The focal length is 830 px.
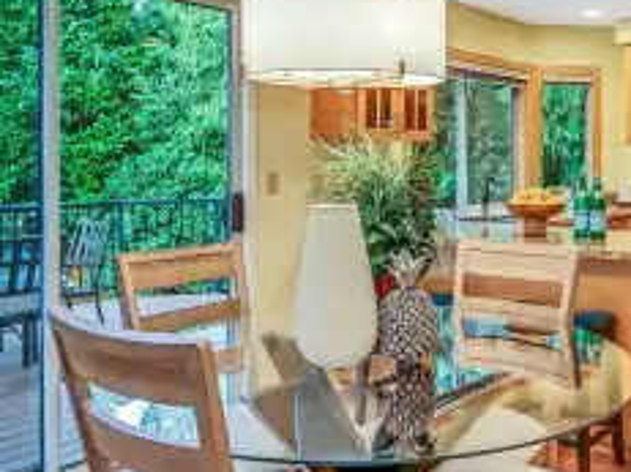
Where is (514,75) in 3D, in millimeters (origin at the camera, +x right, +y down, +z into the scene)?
(1456, -1166, 5803)

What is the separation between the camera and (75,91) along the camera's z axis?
4.00m

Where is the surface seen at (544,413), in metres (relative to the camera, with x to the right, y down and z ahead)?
(0.54, 0.41, 1.93)

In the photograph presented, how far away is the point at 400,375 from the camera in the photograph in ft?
7.12

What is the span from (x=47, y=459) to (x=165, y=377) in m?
2.18

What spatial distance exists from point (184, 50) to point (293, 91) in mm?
557

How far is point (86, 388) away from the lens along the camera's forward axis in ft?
5.68

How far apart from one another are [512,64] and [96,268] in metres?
3.10

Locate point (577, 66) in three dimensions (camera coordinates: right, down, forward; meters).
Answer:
(2.00, -1.29, 6.03)

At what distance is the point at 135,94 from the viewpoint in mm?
4242

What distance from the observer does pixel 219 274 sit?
111 inches

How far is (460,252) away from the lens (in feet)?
9.29

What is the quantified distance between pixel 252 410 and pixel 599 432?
6.55 ft

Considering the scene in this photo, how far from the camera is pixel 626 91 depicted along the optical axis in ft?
18.9

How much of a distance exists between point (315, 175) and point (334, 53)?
7.51ft

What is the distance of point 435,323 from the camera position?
211cm

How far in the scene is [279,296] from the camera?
13.5ft
